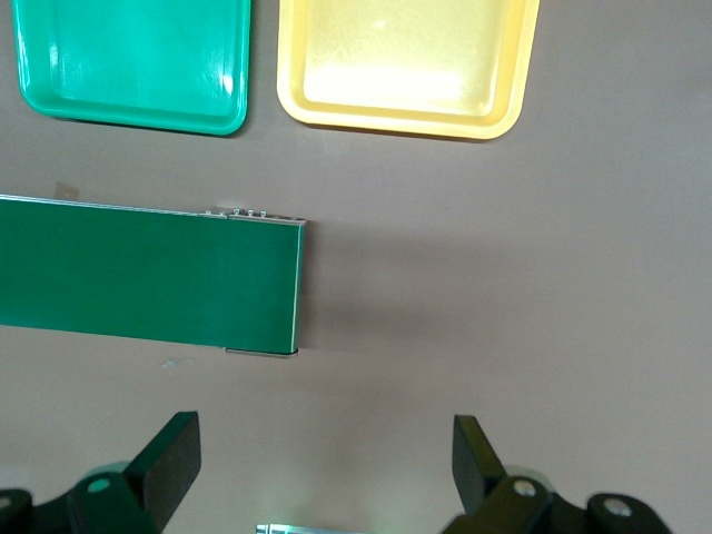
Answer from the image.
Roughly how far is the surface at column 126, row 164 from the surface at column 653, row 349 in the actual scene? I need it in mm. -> The distance from the surface at column 126, row 164 to the surface at column 653, row 349 is 701 millimetres.
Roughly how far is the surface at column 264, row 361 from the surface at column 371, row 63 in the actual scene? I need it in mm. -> The distance from the surface at column 264, row 361 to the surface at column 371, row 63 is 389 millimetres.
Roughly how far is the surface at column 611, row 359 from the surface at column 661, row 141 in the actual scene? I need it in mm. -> The distance from the surface at column 611, row 359 to the surface at column 661, row 141 is 274 millimetres.
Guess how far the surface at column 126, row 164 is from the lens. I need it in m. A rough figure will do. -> The surface at column 126, row 164 appears at a camera distance of 0.51 metres.
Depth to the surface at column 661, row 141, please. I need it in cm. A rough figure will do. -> Looking through the camera, the surface at column 661, row 141 is about 49 centimetres away.
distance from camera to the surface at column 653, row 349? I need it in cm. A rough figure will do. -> From where the picture was taken, the surface at column 653, row 349 is about 55 centimetres away.
